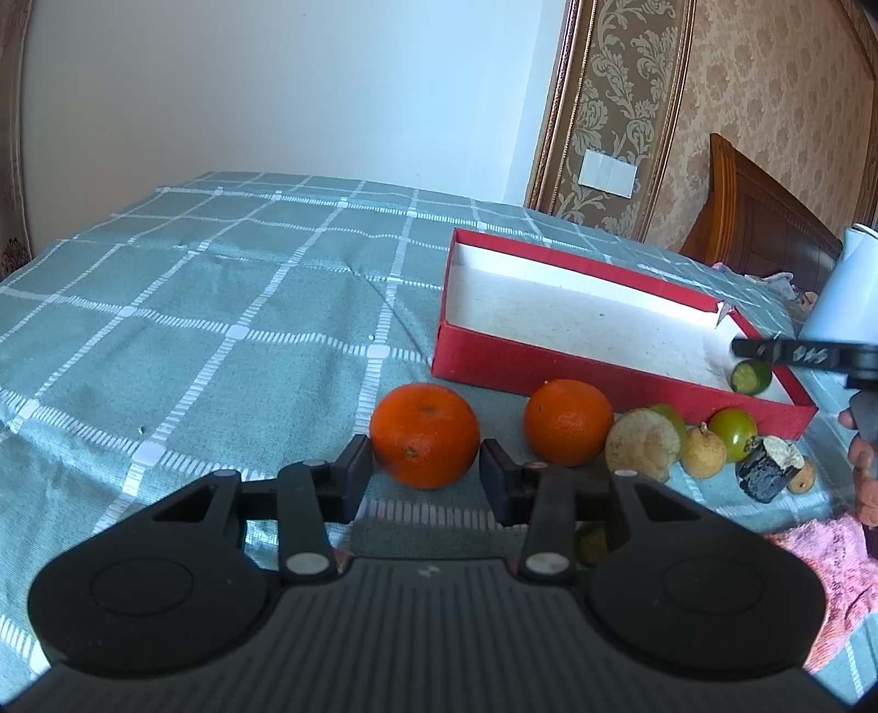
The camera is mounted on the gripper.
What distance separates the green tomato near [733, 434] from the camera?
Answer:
18.7cm.
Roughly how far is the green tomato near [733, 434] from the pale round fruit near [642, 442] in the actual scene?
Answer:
9.7cm.
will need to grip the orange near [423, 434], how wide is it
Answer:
4.1cm.
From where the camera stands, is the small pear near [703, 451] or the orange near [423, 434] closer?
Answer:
The orange.
